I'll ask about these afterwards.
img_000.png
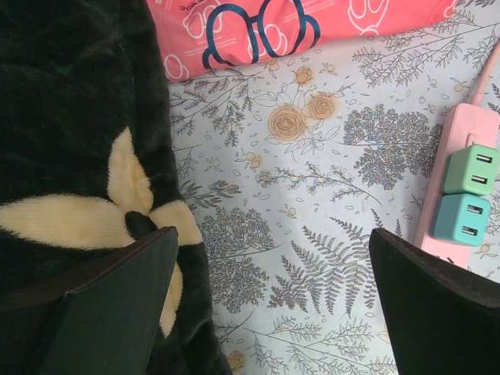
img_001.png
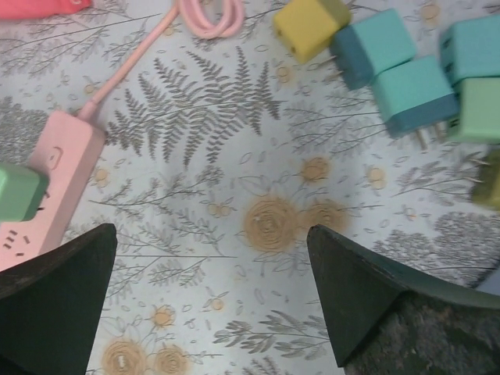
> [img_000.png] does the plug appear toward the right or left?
right
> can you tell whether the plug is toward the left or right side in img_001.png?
left
